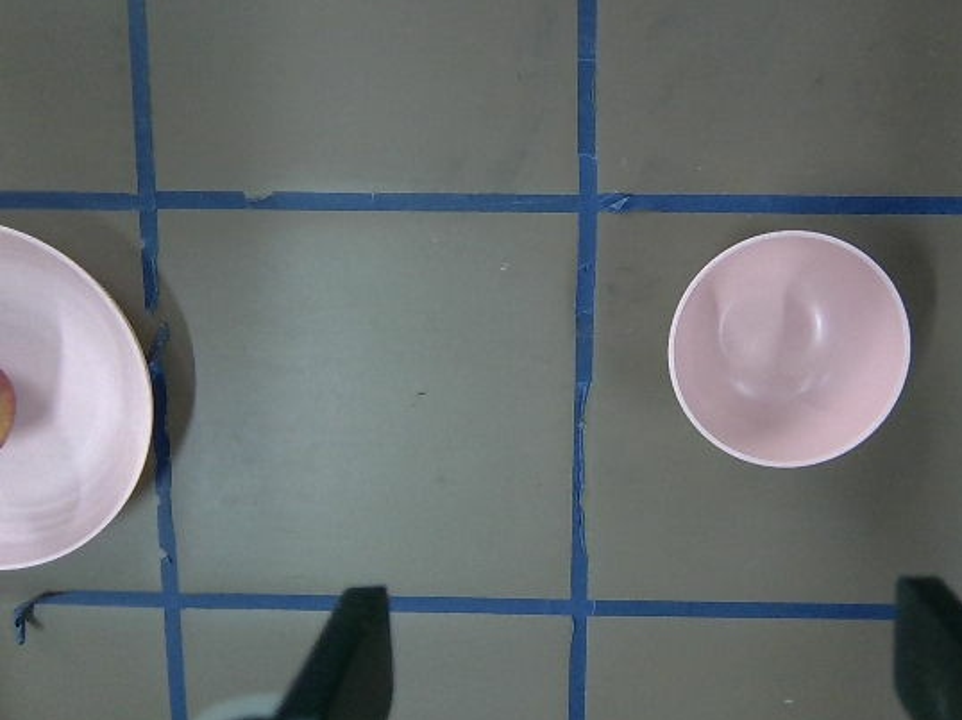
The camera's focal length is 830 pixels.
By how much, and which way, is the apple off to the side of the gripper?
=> Best guess: 33.1 centimeters left.
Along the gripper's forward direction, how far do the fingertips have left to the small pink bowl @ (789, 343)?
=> Roughly 30.0 centimeters ahead of the tips.
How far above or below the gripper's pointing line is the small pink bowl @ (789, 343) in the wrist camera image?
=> Moving 0.4 centimeters up aligns it.
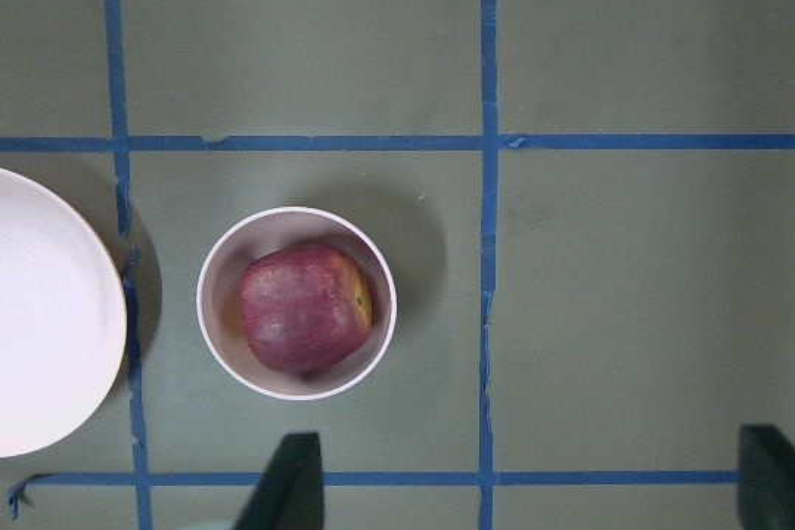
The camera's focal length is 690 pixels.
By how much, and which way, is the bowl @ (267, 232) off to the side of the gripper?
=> Best guess: 14.5 centimeters left.
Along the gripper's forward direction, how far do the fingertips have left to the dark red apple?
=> Roughly 23.7 centimeters ahead of the tips.
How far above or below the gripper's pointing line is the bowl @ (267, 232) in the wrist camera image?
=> Moving 0.8 centimeters up aligns it.
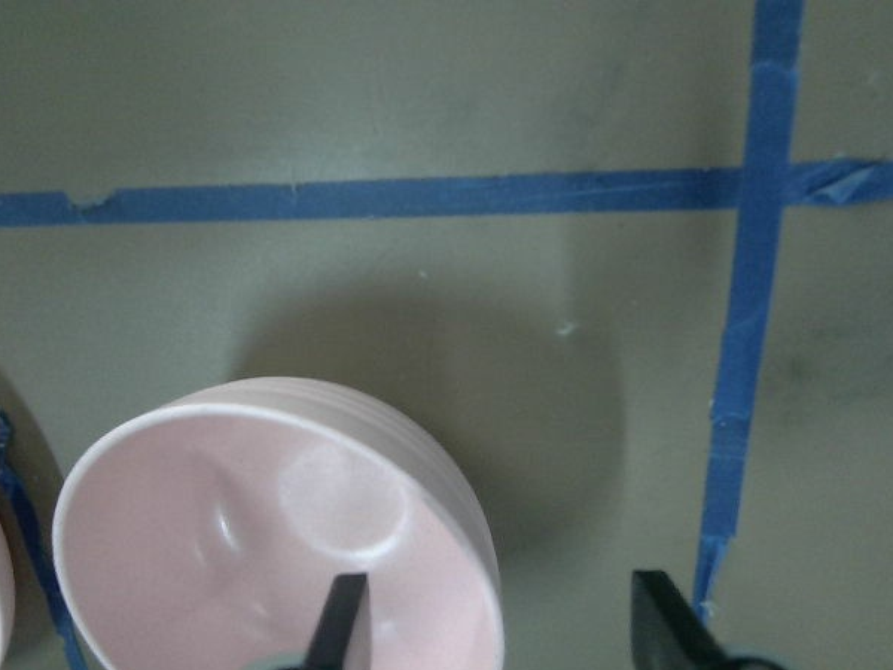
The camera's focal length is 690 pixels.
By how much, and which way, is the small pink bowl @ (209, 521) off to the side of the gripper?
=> Best guess: 8.8 centimeters left.
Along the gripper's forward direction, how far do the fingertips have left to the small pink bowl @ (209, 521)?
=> Roughly 5.6 centimeters ahead of the tips.
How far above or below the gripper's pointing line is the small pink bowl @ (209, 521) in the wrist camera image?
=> Moving 0.1 centimeters up aligns it.
